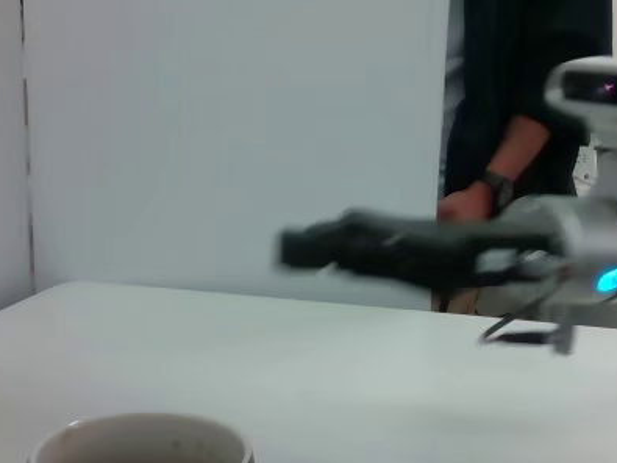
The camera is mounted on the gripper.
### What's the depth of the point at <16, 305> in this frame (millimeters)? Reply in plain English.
The estimated depth of the point at <16, 305> from the camera is 882mm.

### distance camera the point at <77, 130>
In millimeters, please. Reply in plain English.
From the lens, the point at <77, 130> is about 940mm away.

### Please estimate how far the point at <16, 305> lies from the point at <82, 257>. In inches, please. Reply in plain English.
Going straight from the point at <16, 305> to the point at <82, 257> covers 4.1in.

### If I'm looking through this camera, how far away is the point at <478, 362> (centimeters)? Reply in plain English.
From where the picture was taken, the point at <478, 362> is about 75.3cm away.

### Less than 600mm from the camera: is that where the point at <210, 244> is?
Nope

